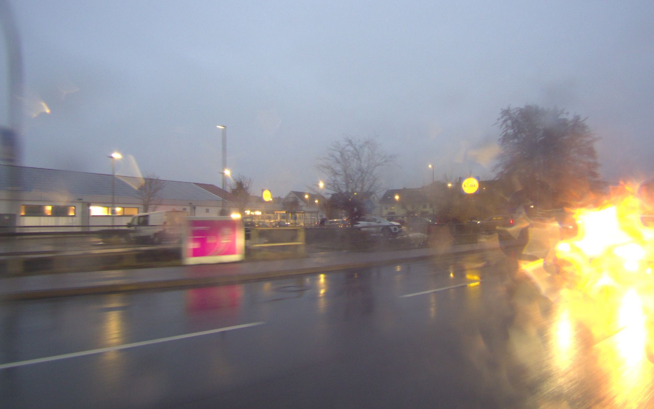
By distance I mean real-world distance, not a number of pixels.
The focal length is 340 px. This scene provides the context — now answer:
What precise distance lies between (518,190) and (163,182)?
1672 inches

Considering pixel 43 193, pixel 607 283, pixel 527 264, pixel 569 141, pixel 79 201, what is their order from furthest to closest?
pixel 569 141
pixel 79 201
pixel 43 193
pixel 527 264
pixel 607 283

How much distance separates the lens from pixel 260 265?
31.8 ft

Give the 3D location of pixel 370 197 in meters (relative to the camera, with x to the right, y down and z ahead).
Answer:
(1.90, -0.32, 15.16)

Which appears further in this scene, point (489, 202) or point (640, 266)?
point (489, 202)

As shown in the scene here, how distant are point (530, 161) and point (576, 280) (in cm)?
4485

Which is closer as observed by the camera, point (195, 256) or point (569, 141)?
point (195, 256)

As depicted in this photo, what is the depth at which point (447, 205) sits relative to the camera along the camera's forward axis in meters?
35.7

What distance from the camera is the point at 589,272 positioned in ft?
27.0

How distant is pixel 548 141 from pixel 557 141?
310cm

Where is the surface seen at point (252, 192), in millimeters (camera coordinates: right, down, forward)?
(-7829, -1151, 35778)

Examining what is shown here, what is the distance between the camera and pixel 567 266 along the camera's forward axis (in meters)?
8.53

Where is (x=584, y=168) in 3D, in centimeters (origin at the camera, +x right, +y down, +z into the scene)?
(3464, -470, 4564)

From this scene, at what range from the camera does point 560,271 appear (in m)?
8.63

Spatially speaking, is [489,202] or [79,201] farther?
[489,202]

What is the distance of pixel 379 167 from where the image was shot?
76.2 ft

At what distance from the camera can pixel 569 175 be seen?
41.6m

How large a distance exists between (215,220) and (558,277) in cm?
971

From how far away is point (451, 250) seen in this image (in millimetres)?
14757

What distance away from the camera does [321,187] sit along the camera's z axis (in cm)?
2249

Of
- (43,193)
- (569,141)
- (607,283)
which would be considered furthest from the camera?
(569,141)

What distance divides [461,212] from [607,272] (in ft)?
91.1

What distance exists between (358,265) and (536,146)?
42.4 metres
